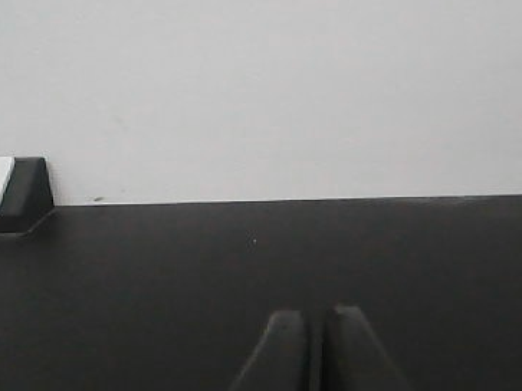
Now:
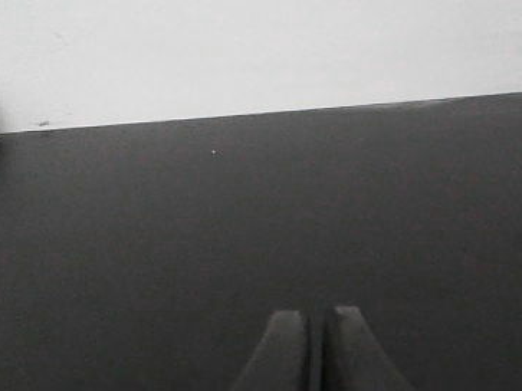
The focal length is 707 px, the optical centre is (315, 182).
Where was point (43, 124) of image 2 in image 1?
[98, 199]
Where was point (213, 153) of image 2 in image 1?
[255, 242]
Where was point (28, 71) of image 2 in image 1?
[88, 150]
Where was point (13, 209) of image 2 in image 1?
[68, 290]
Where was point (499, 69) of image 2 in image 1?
out of view
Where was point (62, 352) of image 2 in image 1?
out of view
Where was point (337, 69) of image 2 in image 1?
[376, 163]
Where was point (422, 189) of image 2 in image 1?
[451, 297]
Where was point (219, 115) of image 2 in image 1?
[262, 200]
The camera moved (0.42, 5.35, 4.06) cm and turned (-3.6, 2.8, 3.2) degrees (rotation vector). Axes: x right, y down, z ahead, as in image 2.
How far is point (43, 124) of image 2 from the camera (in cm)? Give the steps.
Match in image 1: (98, 199)
Lens distortion: small
Without the rotation = (98, 199) rotated by (3.6, -2.8, -3.2) degrees = (60, 168)
Disparity in y = 168 − 124 = 44 px
Pixels from centre = 168 − 182 = -14 px
Depth = (focal length × move down − pixels from centre × move ahead) / disparity = (707 × 5.35 − (-14) × 4.06) / 44 = (3782.45 − (-56.84)) / 44 = 3839.29 / 44 = 87.3 cm
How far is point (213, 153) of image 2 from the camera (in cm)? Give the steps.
Match in image 1: (255, 242)
Lens distortion: small
Without the rotation = (255, 242) rotated by (3.6, -2.8, -3.2) degrees = (223, 202)
Disparity in y = 202 − 153 = 49 px
Pixels from centre = 202 − 182 = 20 px
Depth = (focal length × move down − pixels from centre × move ahead) / disparity = (707 × 5.35 − 20 × 4.06) / 49 = (3782.45 − 81.2) / 49 = 3701.25 / 49 = 75.5 cm
